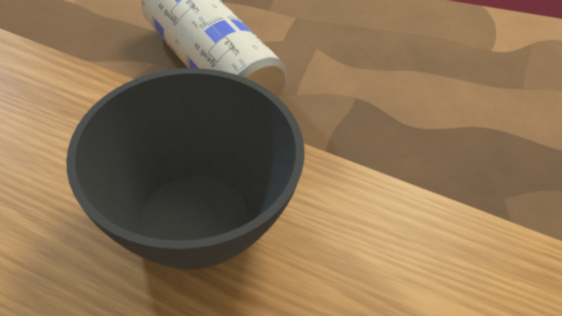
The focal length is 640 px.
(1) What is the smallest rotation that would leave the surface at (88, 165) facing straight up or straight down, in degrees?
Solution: approximately 73°
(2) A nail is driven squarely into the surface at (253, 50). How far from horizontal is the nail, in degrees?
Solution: approximately 79°
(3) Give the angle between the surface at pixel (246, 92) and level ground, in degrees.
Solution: approximately 80°
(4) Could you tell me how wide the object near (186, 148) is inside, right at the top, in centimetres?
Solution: approximately 12.4 cm
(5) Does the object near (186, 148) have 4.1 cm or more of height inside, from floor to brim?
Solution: yes
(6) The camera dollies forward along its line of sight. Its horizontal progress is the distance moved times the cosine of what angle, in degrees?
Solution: approximately 50°
